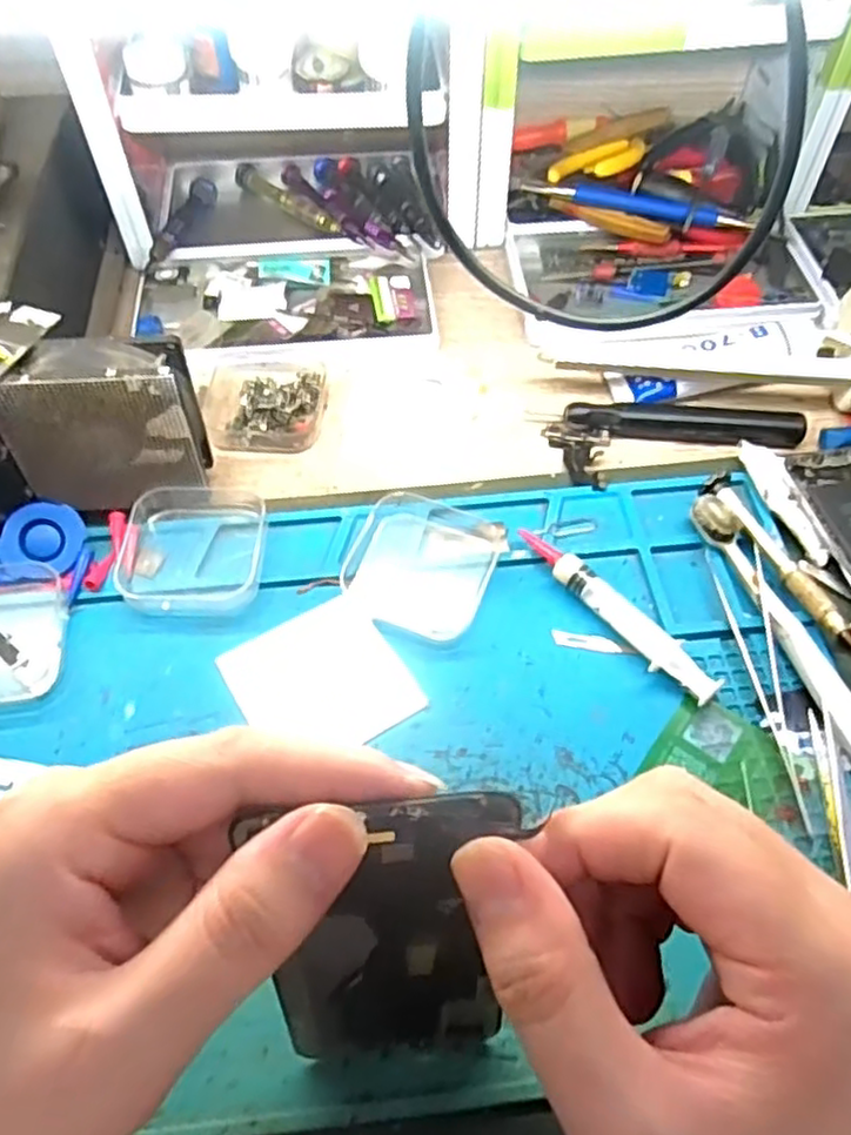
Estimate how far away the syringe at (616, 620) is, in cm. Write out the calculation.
Edge pixels: (522, 529), (709, 703)
Physical span ≈ 11.4 cm
Span in pixels = sqrt((709 - 522)^2 + (703 - 529)^2) = 255 px
Focal length ≈ 780 px
Distance = focal length * physical span / span in pixels = 780 * 11.4 / 255 = 34.9 cm
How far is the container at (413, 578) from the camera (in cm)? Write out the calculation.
Edge pixels: (353, 542), (482, 598)
Physical span ≈ 6.6 cm
Span in pixels = sqrt((482 - 353)^2 + (598 - 542)^2) = 141 px
Distance = focal length * physical span / span in pixels = 780 * 6.6 / 141 = 36.5 cm
